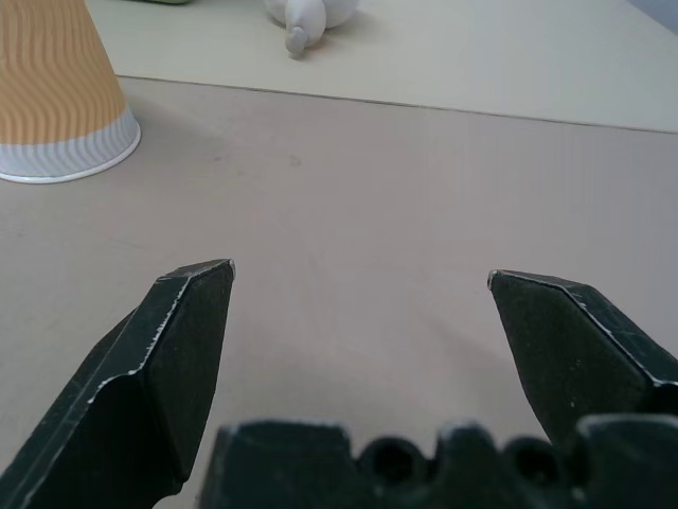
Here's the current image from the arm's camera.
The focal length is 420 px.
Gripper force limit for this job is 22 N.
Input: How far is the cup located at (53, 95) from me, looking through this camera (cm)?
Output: It's roughly 18.0 centimeters from the lens.
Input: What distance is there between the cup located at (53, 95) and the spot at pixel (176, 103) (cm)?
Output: The distance is about 9.0 centimeters.
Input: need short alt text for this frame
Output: Open black gripper over pale table
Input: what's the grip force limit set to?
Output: 22 N
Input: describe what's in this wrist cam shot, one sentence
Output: An open black gripper faces a pale tabletop with an upside-down tan and white ridged paper cup at the left and a partly visible white rounded object at the top.
